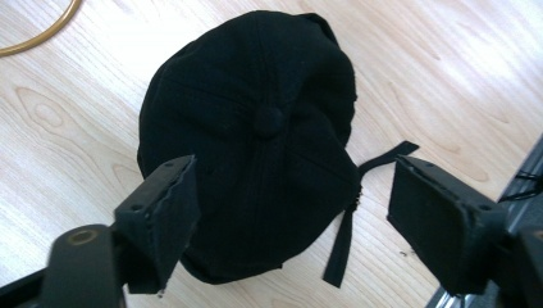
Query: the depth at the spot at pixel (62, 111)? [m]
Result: It's 0.23 m away.
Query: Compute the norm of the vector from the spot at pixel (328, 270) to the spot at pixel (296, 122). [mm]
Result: It's about 156 mm.
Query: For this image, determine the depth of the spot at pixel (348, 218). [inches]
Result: About 10 in.
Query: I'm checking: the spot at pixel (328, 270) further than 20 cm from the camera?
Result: yes
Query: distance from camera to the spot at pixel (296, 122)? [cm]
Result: Depth: 16 cm.
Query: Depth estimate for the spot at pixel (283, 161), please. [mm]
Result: About 160 mm from the camera.
